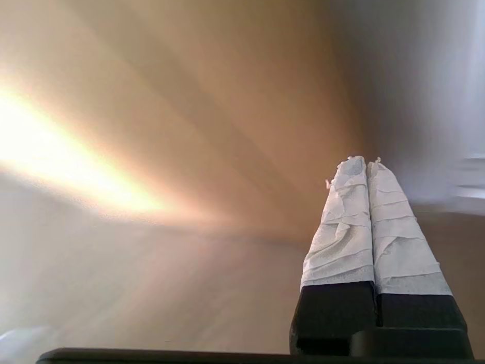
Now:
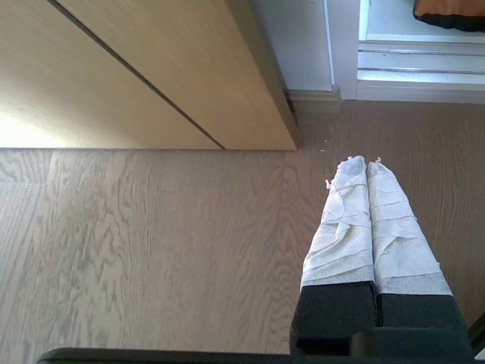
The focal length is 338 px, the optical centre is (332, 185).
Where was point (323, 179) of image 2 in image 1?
hidden
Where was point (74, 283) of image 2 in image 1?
[182, 341]
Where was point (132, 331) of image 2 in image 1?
out of view
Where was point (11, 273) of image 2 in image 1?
[141, 319]
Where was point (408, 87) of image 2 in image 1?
out of view
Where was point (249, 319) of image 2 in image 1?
out of view
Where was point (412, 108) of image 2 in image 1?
out of view
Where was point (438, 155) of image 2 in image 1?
out of view
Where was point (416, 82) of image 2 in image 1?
out of view
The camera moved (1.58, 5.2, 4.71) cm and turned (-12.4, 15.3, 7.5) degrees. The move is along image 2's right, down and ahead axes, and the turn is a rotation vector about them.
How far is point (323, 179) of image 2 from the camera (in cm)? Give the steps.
In image 1: hidden, so can't triangulate
Depth by eye: about 69.8 cm
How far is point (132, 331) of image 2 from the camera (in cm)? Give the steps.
In image 1: out of view, so can't triangulate
Depth by eye: about 65.7 cm
